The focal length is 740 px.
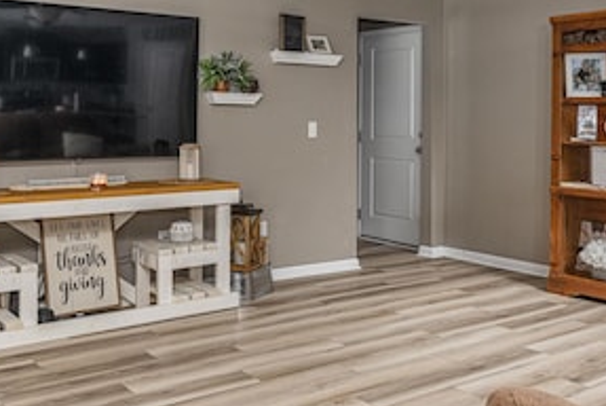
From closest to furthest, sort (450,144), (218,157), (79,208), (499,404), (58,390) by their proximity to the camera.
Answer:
(499,404) → (58,390) → (79,208) → (218,157) → (450,144)

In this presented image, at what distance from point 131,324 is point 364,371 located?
1.47 meters

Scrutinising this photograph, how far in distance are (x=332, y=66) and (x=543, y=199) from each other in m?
1.95

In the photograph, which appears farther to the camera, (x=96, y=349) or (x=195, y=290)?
(x=195, y=290)

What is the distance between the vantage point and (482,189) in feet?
20.8

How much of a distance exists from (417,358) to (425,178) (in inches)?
118

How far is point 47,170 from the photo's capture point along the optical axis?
4.55 meters

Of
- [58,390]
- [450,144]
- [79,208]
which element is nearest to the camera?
[58,390]

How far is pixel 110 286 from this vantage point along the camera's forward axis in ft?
14.2

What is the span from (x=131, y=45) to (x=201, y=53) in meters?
0.54

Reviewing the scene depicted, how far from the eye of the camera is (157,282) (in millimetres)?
4555

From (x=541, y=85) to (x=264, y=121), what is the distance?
2.22 metres

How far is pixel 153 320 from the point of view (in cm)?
448

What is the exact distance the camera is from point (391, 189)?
7110 millimetres

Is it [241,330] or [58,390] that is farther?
[241,330]

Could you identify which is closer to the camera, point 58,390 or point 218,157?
point 58,390

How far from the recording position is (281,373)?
367 cm

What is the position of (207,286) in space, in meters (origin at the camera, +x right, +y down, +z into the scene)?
(-0.62, 0.53, 4.86)

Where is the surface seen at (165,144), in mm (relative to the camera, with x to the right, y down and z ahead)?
(-937, -402, 4973)

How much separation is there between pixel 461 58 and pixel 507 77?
1.76ft

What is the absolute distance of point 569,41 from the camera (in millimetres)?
5286

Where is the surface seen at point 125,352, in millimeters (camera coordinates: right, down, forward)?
(-934, 768, 3958)

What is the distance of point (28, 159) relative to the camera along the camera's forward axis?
4443 millimetres
